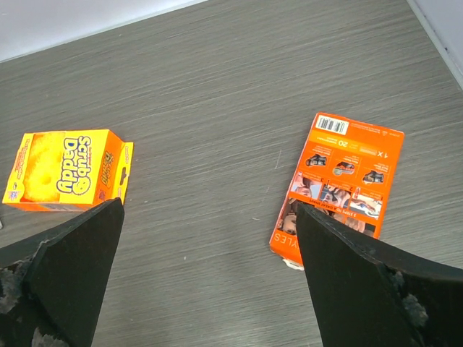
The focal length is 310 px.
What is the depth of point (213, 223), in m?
0.38
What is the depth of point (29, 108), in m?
0.51
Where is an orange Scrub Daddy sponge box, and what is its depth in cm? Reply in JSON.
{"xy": [72, 165], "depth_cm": 40.2}
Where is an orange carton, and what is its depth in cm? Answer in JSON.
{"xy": [343, 176], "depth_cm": 34.6}
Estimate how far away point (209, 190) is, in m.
0.40
